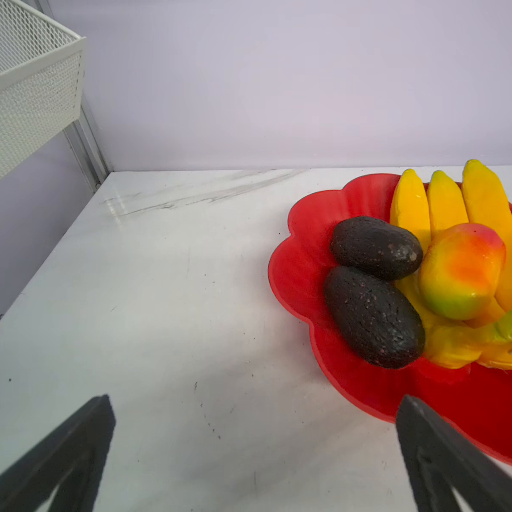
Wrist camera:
The estimated width of the black rough avocado at pixel (376,318) is 5.2 centimeters.
